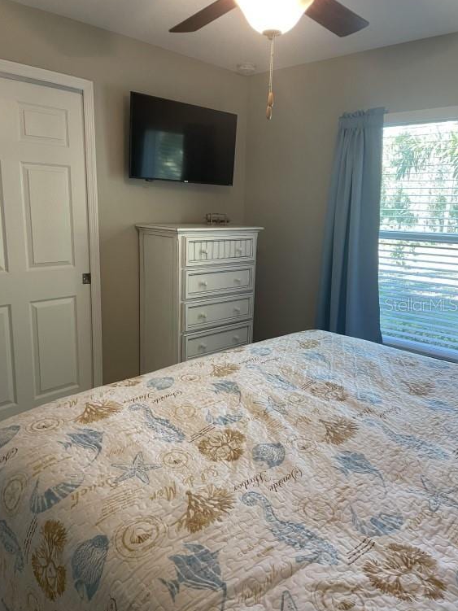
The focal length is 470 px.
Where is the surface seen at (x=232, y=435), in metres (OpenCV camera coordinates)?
(0.01, 0.40, 1.42)

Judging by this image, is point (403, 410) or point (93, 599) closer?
point (93, 599)

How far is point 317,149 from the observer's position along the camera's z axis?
354 centimetres

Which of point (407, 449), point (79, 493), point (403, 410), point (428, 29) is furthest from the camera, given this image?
point (428, 29)

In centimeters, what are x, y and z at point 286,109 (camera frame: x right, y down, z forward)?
(46, -155, 368)

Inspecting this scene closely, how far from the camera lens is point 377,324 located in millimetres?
3263

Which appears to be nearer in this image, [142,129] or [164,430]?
[164,430]

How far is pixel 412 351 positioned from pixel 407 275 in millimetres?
530

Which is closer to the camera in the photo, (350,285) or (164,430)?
(164,430)

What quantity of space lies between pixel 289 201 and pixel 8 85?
2126 millimetres

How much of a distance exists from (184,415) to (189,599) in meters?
0.71

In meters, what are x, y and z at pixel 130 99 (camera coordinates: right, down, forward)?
(-0.64, -1.34, 3.03)

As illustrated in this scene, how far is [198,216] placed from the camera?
3.74 meters

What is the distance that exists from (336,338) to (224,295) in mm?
1145

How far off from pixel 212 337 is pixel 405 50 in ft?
7.48

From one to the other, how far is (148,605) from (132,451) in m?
0.48

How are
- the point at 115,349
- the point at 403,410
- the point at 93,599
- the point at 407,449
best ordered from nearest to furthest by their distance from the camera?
the point at 93,599, the point at 407,449, the point at 403,410, the point at 115,349

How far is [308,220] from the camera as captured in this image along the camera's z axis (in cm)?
367

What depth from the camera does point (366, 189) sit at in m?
3.20

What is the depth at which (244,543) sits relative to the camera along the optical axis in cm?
97

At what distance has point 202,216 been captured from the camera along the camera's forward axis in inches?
148

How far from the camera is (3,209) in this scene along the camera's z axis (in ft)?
8.76

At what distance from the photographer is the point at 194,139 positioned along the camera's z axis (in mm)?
3408
